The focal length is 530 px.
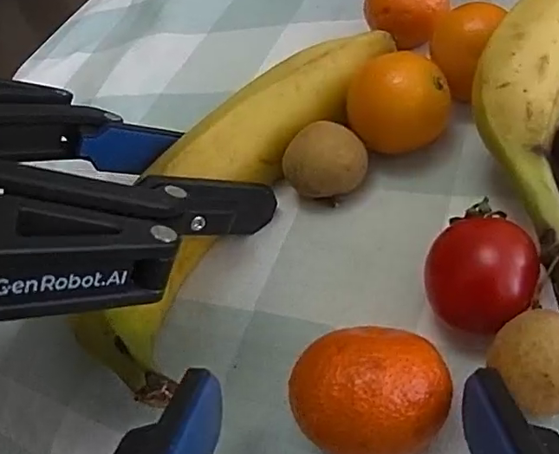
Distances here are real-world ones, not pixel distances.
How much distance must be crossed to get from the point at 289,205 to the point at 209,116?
0.045 metres

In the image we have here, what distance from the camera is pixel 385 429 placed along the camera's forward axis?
0.108 meters

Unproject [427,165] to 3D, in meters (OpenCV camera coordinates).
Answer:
(0.053, -0.022, 0.184)

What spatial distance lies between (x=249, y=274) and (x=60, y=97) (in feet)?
0.325

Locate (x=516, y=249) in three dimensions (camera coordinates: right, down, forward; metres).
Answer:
(0.060, 0.006, 0.124)

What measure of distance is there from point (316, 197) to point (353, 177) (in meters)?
0.023

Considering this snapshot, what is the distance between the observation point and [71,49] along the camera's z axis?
0.372 meters

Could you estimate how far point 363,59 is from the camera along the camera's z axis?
7.51 inches

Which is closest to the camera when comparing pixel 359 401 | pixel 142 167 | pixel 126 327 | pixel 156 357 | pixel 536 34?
pixel 359 401

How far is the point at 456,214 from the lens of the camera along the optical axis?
6.61 inches

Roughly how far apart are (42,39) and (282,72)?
6.903 feet

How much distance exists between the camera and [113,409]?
170mm

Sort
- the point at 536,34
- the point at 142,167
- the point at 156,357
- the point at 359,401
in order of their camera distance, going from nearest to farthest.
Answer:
the point at 359,401 → the point at 536,34 → the point at 156,357 → the point at 142,167

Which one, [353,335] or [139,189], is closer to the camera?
[353,335]

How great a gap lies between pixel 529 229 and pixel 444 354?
0.159 ft

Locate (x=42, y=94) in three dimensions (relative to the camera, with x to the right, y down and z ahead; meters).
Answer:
(-0.090, -0.050, 0.182)

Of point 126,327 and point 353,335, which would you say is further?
point 126,327

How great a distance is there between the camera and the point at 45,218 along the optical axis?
118 mm

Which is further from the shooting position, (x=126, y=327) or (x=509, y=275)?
(x=126, y=327)

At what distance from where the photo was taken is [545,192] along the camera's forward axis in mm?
131

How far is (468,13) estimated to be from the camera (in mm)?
172

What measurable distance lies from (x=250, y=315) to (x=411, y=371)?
7.5 centimetres

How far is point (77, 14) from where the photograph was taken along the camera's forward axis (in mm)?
419
